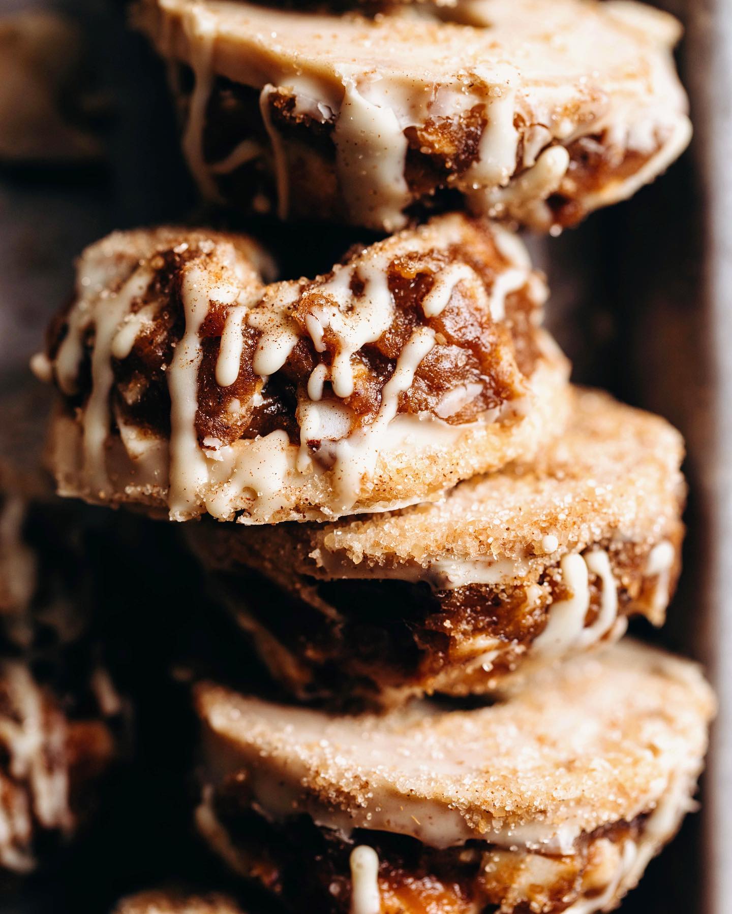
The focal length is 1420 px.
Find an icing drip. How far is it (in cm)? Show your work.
Position in the image: (187, 393)
Endpoints: (178, 519), (201, 267)
Size in pixels = √((201 − 178)² + (519 − 267)²) = 253 px
Physical size ≈ 3.6 cm
Depth = focal length × physical size / size in pixels = 1420 × 3.6 / 253 = 20.2 cm
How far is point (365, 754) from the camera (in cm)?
22.1
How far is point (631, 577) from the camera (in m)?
0.225
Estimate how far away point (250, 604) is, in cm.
22.7
